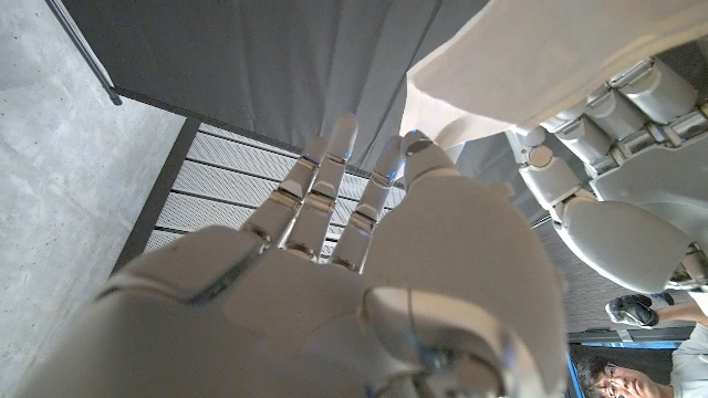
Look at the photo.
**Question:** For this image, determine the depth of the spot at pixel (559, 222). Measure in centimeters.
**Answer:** 15.9 cm

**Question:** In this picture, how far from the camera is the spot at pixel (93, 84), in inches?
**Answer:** 30.3 in

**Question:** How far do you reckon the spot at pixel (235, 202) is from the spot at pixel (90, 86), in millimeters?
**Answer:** 680 mm

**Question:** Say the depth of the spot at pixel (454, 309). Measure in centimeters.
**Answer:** 5.0 cm

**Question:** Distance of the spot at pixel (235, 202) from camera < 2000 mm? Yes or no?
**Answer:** Yes

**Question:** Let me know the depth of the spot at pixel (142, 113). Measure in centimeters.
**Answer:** 102.8 cm

